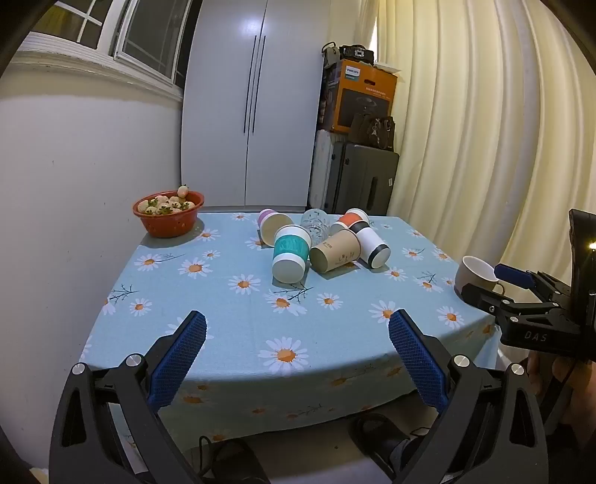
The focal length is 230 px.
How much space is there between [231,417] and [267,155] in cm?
165.8

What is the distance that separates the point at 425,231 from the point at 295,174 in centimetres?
106.0

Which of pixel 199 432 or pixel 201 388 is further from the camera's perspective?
pixel 199 432

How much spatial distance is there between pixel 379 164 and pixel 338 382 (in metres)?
1.315

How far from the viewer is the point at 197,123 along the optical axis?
1.360 m

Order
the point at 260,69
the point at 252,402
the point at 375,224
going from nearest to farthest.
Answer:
the point at 252,402, the point at 375,224, the point at 260,69

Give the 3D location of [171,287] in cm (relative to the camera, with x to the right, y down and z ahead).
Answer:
(-21.6, 6.4, 34.2)

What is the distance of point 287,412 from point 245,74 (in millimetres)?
1821

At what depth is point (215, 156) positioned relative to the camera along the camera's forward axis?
5.002ft

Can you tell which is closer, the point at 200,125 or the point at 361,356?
the point at 361,356

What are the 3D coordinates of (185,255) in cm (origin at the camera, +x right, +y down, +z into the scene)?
(-23.1, 1.4, 43.0)

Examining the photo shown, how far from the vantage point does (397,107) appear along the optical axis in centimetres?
126.6

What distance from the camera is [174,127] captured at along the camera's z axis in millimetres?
1276

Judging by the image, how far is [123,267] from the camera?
75.3 cm

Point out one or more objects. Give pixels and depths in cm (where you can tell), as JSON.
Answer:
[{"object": "beige mug", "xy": [475, 274]}, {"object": "white cabinet", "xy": [253, 112], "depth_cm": 142.6}, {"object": "orange cup", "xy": [350, 220], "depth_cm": 54.1}, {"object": "clear glass", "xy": [316, 223]}, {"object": "brown paper cup", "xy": [335, 250], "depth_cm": 41.7}, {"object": "teal-sleeved cup", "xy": [291, 253], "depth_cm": 37.7}]

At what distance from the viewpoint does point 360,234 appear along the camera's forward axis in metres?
0.473

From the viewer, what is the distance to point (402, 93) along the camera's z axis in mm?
1185

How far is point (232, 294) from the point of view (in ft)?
1.158
